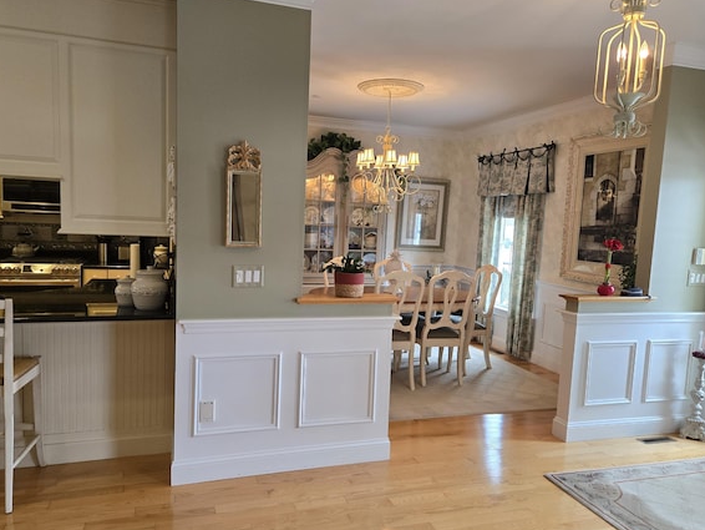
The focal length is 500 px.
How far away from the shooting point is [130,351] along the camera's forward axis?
9.77 ft

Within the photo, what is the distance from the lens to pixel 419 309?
14.9 ft

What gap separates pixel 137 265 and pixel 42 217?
2503mm

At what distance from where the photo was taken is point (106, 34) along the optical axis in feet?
9.15

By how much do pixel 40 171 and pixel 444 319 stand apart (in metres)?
3.45

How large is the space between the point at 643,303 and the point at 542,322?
1.92 meters

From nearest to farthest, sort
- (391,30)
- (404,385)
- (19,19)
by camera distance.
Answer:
(19,19)
(391,30)
(404,385)

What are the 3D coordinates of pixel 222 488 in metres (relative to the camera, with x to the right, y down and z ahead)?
(-0.72, 1.23, 2.74)

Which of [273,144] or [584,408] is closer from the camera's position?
[273,144]

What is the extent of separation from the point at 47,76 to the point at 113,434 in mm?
2102

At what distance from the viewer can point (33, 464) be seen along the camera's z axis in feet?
9.34

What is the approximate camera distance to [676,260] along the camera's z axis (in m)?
3.63

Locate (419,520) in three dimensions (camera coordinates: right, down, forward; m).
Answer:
(0.33, 1.29, 2.52)

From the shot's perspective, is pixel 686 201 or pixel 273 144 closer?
pixel 273 144

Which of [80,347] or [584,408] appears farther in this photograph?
[584,408]

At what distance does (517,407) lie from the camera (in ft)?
13.8

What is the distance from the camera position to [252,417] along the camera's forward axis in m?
2.86

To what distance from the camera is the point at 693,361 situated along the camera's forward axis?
378 centimetres

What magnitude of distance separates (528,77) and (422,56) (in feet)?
3.43

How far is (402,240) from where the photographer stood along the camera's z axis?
6630 mm

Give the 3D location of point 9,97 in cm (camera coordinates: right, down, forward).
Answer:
(-189, -92, 271)

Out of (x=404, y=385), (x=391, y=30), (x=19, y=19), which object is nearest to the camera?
(x=19, y=19)

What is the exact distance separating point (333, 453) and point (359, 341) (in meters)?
0.70
